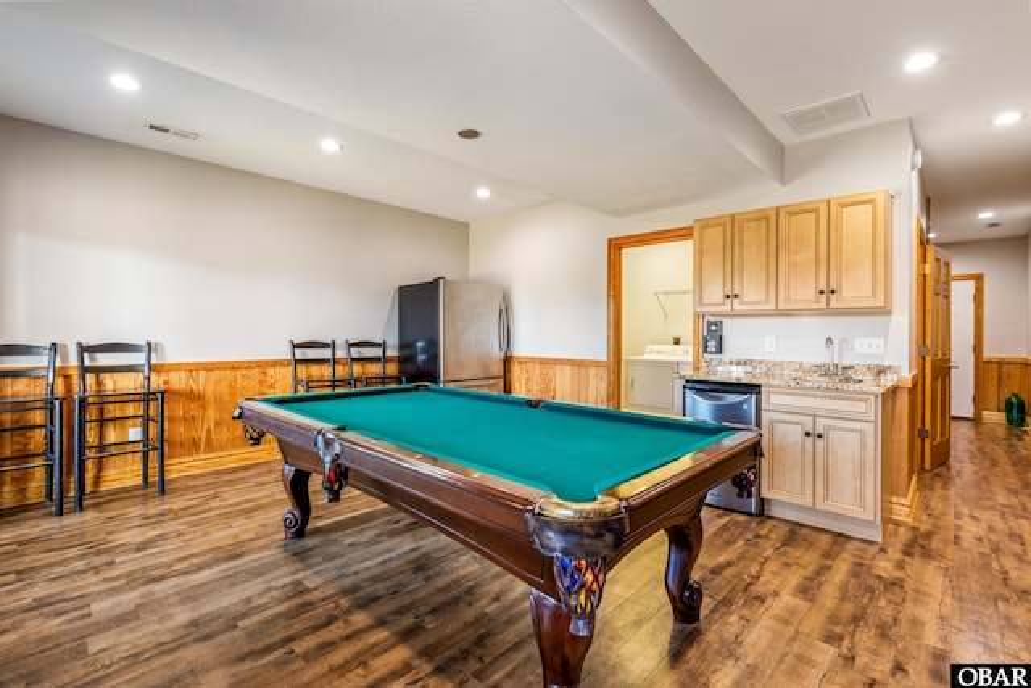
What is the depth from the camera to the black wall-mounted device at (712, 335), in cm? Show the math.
Opposite edges: (712, 319), (712, 355)
Real size across the view ~ 29.0 cm
Size in pixels = 355 - 319 = 36 px
Focal length ~ 480 px
Distance = focal length * real size / size in pixels = 480 * 29.0 / 36 = 386.7 cm
